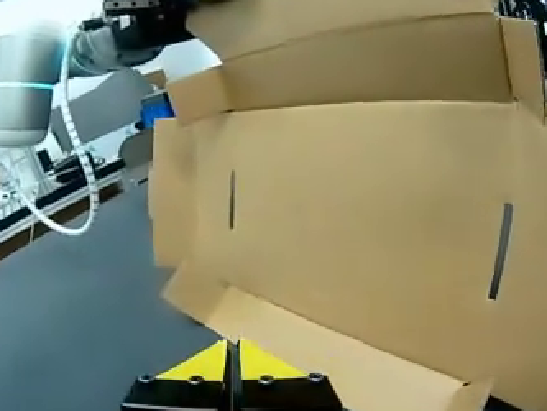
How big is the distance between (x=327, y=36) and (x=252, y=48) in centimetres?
6.2

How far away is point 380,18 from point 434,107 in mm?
52

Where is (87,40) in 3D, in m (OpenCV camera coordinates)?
(-0.199, -0.187, 0.312)

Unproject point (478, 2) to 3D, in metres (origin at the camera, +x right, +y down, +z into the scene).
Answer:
(0.094, -0.090, 0.114)

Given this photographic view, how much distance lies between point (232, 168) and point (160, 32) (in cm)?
14.4

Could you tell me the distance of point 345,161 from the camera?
0.612ft

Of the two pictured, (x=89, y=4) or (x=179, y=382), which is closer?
(x=179, y=382)

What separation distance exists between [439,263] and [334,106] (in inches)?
4.05

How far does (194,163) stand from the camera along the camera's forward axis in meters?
0.286

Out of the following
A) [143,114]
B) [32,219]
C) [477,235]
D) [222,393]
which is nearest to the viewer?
[222,393]

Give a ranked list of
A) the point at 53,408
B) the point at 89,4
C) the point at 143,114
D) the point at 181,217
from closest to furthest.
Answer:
the point at 53,408, the point at 181,217, the point at 143,114, the point at 89,4

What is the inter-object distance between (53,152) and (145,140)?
148.6 cm

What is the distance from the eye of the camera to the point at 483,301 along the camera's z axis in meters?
0.133

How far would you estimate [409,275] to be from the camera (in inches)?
6.47

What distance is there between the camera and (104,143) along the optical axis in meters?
2.347

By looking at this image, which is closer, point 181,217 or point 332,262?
point 332,262

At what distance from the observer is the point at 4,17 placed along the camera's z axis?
6.833ft

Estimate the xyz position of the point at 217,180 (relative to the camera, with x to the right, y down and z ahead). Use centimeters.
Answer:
(-4.4, -2.0, 27.0)

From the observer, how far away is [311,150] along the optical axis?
20.4cm

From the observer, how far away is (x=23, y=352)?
9.72 inches

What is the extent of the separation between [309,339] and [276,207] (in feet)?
0.295

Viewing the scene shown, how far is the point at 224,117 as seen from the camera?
10.31 inches

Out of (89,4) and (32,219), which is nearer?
(32,219)
